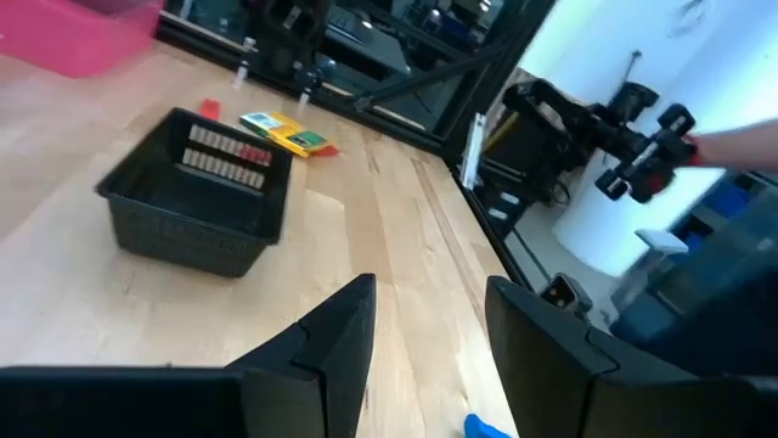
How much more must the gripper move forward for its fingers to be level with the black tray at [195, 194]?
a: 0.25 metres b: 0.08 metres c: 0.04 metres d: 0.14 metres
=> a
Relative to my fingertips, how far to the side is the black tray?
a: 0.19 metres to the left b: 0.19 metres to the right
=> a
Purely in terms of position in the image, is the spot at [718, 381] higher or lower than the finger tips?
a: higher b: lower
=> b
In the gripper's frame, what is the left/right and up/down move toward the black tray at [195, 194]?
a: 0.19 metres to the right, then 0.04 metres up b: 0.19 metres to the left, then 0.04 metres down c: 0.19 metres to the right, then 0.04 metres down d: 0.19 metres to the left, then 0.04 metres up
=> b
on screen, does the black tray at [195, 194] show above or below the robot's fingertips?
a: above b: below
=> a
